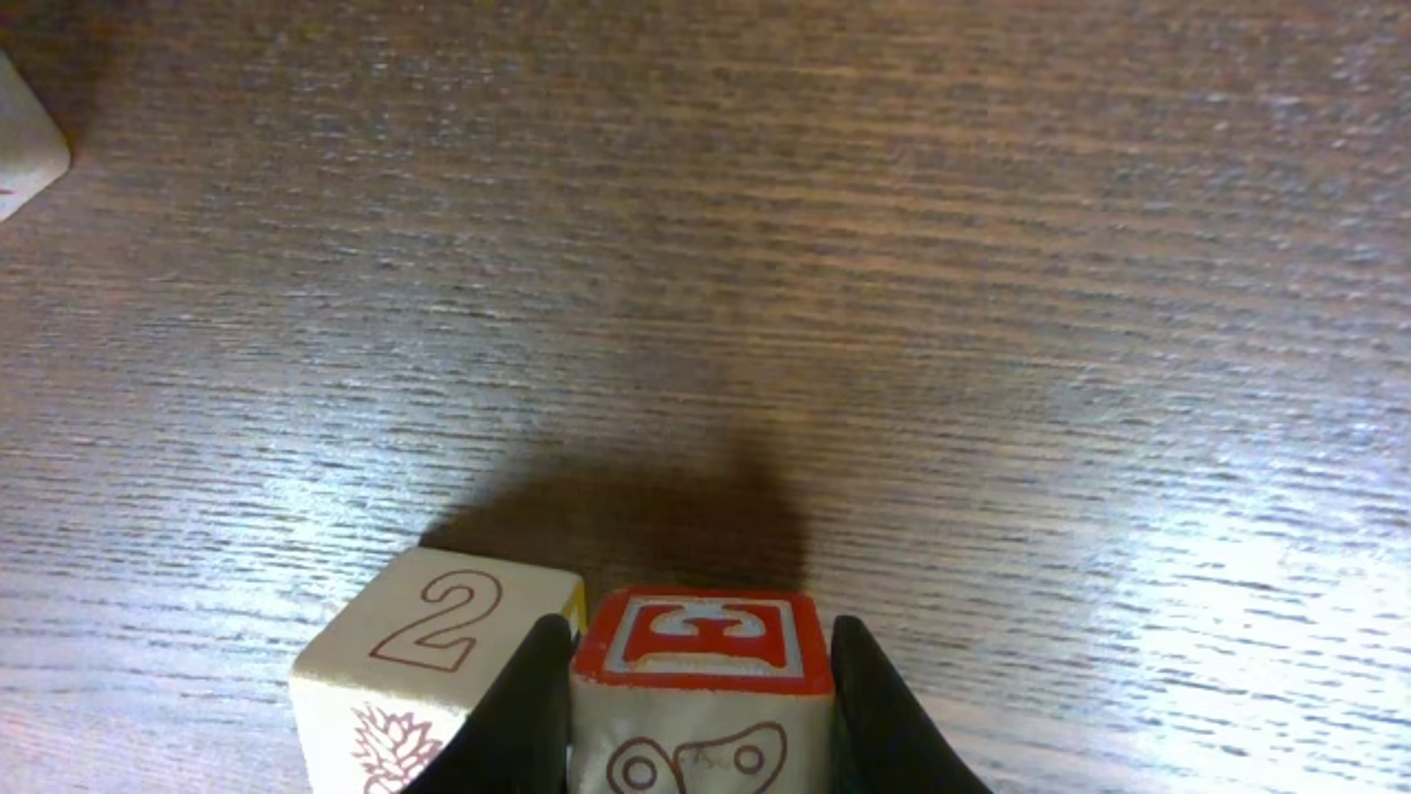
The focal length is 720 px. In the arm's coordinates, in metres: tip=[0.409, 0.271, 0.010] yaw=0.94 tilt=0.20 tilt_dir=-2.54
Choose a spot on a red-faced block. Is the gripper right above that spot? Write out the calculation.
Red-faced block: at (702, 680)
Spot straight below the gripper: (697, 657)
Gap right in the picture ≈ 0.004 m
Gap up in the picture ≈ 0.010 m (as if seen from straight overhead; perspective puts the point's pixel below the landing spot)
Picture right, in the arm's axes = (cos(yaw), sin(yaw)) = (cos(0.94), sin(0.94)) = (0.590, 0.808)
Picture up, in the arm's axes = (-sin(yaw), cos(yaw)) = (-0.808, 0.590)
Move = gap right × picture right + gap up × picture up = 0.004 × (0.590, 0.808) + 0.010 × (-0.808, 0.590) = (-0.006, 0.009) m
New position = tip + move = (0.409, 0.271) + (-0.006, 0.009) = (0.403, 0.280) m
Length of the move = √((-0.006)² + 0.009²) = 0.011 m
Lined up (within 0.02 m)? 0.011 < 0.02, so yes
